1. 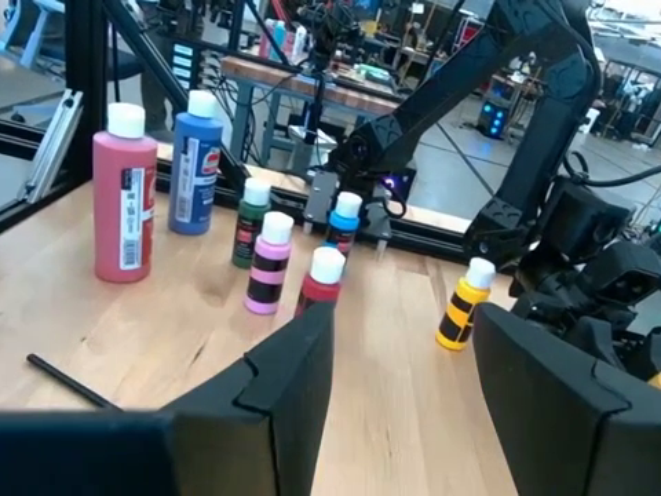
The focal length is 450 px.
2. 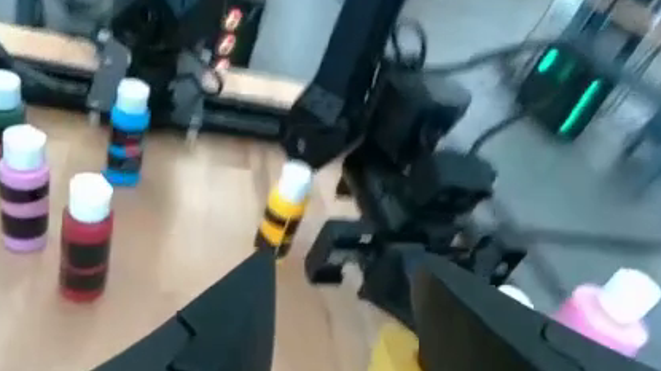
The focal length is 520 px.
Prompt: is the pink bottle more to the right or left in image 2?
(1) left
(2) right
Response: 2

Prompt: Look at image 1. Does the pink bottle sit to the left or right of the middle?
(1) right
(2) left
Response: 2

